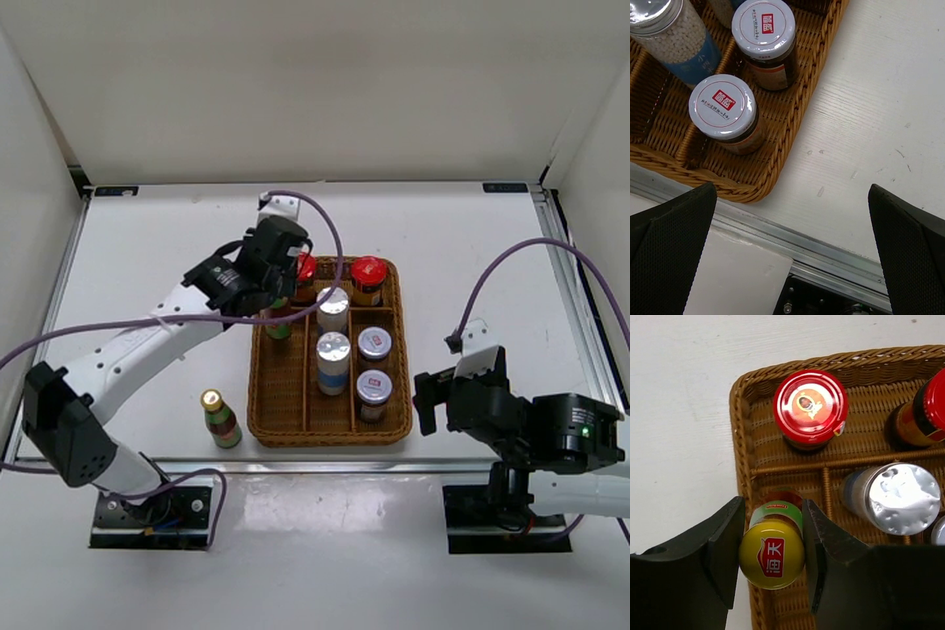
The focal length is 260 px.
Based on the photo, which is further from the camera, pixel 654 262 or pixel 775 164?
pixel 775 164

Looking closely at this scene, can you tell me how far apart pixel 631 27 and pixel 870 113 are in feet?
0.88

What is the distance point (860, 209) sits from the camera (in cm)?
32.2

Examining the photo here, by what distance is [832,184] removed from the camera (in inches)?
12.90

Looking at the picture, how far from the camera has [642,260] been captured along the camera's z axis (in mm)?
85

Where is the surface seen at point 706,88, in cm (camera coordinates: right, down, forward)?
(-7.4, -6.4, 24.3)

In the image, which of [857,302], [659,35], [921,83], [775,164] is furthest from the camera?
[921,83]

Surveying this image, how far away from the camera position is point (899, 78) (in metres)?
0.34

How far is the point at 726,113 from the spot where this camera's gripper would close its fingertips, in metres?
0.12

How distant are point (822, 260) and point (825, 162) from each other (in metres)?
0.12

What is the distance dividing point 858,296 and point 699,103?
0.29 metres

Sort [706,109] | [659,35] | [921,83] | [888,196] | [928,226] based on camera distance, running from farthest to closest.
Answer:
[921,83] → [706,109] → [659,35] → [888,196] → [928,226]

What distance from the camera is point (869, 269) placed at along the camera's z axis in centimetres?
31.4

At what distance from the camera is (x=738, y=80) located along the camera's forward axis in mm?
245

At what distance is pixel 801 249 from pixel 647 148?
0.23 metres

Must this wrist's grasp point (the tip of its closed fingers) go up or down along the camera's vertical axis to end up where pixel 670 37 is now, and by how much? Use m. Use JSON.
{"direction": "up", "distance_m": 0.118}

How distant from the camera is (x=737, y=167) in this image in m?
0.33

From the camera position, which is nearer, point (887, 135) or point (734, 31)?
point (734, 31)

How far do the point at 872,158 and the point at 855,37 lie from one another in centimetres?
16.6

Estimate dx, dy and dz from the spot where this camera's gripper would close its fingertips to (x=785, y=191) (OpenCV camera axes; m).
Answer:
(-0.005, 0.025, 0.181)

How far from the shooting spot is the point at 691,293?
319mm

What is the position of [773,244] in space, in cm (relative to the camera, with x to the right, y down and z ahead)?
(-1.7, 10.9, 32.2)

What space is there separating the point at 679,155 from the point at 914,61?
31.9 centimetres

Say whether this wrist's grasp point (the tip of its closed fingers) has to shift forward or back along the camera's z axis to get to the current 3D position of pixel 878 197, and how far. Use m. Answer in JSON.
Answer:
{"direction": "back", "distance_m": 0.022}

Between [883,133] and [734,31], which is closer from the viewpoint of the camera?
[734,31]

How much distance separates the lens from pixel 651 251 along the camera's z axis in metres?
0.09

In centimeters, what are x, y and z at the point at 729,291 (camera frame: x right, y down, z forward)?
(-7.1, 16.6, 31.7)
